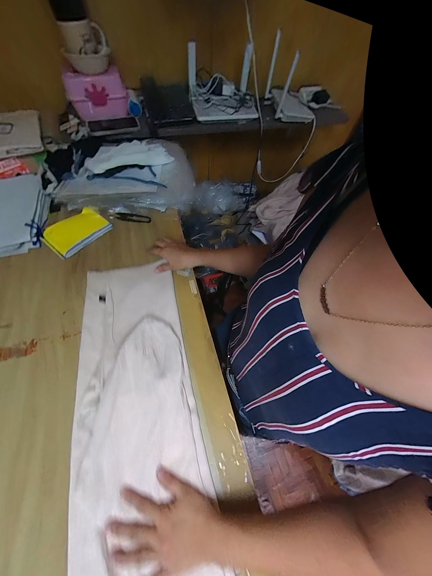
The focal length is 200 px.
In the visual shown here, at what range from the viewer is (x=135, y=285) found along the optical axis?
46.1 cm

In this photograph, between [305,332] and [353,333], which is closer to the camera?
[353,333]

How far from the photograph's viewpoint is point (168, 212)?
0.578m

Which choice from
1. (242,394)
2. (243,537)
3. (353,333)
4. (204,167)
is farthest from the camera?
(204,167)

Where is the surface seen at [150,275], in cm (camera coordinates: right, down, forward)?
(-15.5, -2.9, 47.7)

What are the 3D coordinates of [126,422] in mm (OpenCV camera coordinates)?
(-141, 212, 317)

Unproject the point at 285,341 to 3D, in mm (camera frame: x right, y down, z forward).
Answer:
(75, 58, 217)

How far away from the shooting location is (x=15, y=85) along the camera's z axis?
670mm

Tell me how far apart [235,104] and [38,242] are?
0.787 m

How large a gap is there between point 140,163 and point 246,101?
48.6 centimetres

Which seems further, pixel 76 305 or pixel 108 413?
pixel 76 305

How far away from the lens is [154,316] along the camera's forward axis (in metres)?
0.426

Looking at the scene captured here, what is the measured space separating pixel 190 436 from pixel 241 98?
3.399 feet

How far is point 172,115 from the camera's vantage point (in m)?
0.673

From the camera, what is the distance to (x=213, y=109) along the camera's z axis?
2.334 ft

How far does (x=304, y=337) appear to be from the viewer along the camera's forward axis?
0.667 feet

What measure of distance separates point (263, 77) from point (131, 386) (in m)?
1.081

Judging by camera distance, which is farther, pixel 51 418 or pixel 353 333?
pixel 51 418

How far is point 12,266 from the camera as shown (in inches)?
18.66

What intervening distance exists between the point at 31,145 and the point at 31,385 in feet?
2.088

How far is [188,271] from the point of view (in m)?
0.496

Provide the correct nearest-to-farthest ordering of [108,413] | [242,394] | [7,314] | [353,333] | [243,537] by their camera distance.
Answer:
1. [353,333]
2. [243,537]
3. [108,413]
4. [242,394]
5. [7,314]

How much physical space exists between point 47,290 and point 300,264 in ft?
1.736
